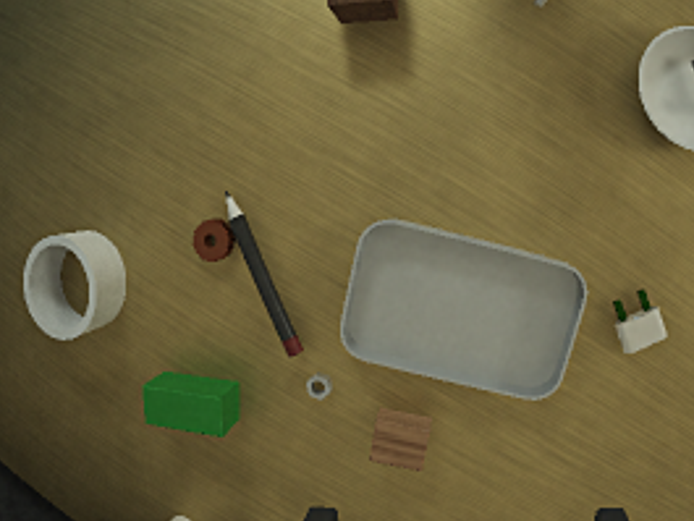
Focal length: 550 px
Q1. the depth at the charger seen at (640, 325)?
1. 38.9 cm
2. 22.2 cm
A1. 1. 38.9 cm

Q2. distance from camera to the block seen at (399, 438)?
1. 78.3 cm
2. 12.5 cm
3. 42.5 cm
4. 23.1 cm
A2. 3. 42.5 cm

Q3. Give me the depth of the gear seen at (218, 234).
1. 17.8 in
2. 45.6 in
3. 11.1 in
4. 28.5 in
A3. 1. 17.8 in

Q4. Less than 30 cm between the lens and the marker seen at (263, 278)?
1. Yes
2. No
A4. 2. No

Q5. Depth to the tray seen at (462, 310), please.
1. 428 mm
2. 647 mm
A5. 1. 428 mm

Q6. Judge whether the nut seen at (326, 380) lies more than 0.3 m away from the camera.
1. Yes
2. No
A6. 1. Yes

